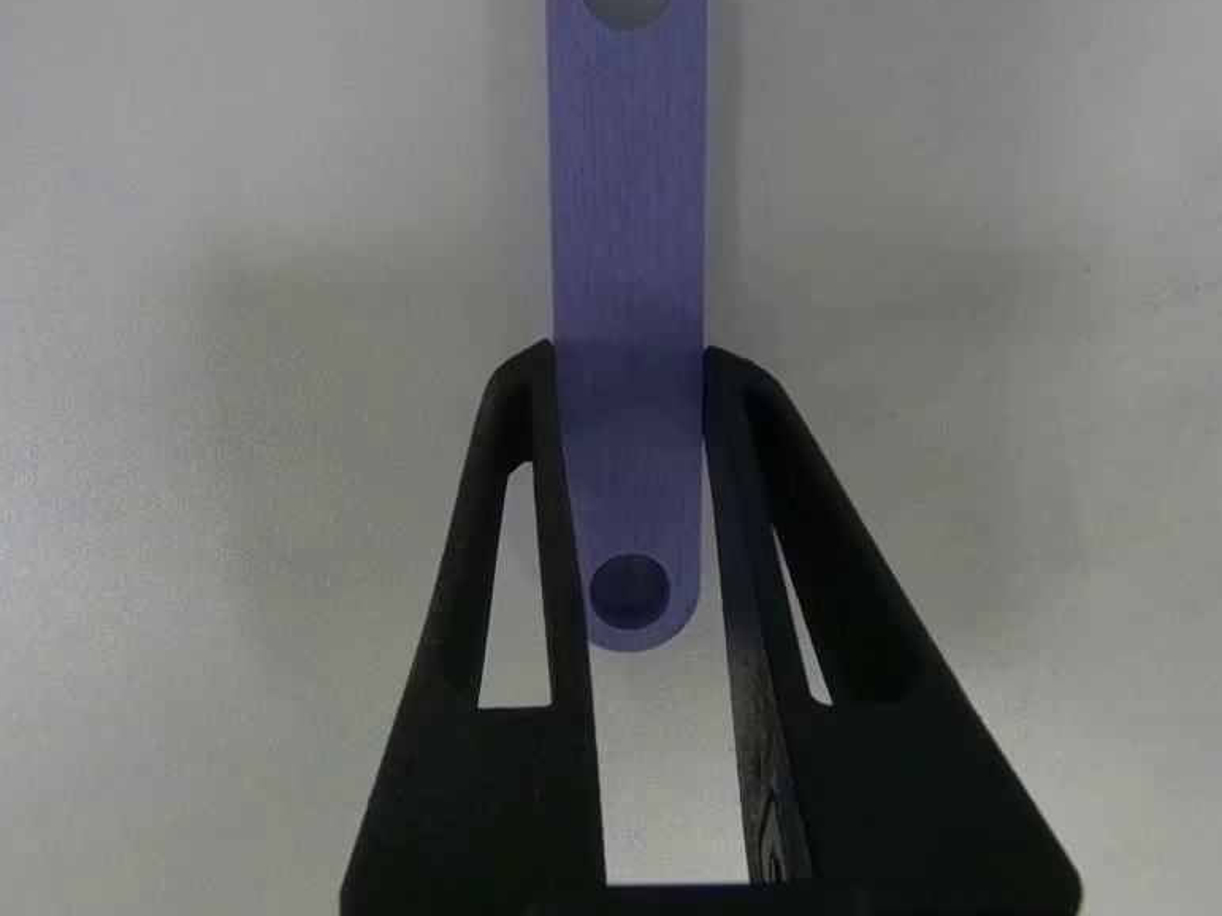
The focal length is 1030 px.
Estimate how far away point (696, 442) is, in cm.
11.7
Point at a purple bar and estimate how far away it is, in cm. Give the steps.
Location: (623, 72)
Opposite edges: (553, 276), (704, 276)
Size in pixels = 704 − 553 = 151 px
Physical size ≈ 1.7 cm
Distance = focal length × physical size ÷ size in pixels = 1030 × 1.7 ÷ 151 = 11.6 cm
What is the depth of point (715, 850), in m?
0.146
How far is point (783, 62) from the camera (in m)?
0.123
